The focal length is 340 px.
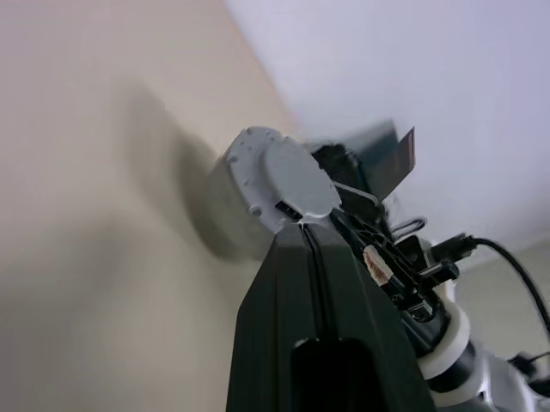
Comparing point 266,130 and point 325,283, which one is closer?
point 325,283

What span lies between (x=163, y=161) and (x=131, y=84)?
5.7cm

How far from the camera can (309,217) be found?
0.18 m

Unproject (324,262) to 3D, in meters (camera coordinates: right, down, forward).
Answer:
(0.010, 0.011, 0.071)

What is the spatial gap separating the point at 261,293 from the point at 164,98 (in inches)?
8.80

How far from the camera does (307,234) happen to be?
3.33 inches

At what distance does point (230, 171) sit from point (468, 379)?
18.8cm

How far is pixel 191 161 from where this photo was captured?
0.25 meters

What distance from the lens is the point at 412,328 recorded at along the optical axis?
0.629ft

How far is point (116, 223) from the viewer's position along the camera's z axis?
6.02 inches

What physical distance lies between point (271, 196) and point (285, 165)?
0.03m

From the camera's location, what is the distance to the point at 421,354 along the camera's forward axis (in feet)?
0.65

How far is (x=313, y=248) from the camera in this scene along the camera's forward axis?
0.253 feet

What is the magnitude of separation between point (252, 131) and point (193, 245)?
77mm

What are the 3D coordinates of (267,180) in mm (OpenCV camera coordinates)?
(-4, -15, 180)

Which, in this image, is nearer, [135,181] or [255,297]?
[255,297]

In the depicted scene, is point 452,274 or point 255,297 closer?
point 255,297

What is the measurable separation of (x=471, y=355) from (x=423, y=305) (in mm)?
53

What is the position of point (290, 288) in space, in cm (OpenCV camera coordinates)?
(0.3, 1.5, 6.5)

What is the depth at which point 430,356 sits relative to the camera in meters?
0.20

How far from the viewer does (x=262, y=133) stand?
0.21 metres
